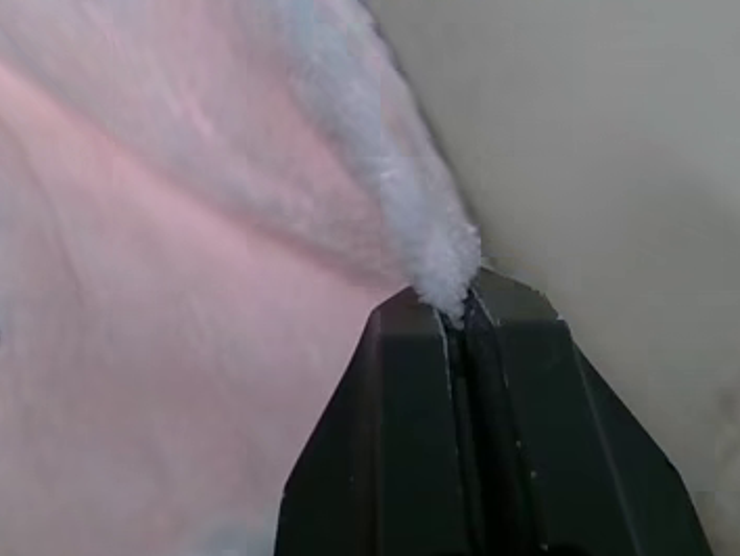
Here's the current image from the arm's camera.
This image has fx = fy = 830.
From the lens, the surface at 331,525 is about 6.2 centimeters away.
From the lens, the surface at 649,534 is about 6.1 centimeters away.
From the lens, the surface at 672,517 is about 6.3 centimeters away.
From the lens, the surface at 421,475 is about 6.3 centimeters away.
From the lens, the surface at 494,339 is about 7.4 centimeters away.
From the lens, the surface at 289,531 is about 6.2 centimeters away.
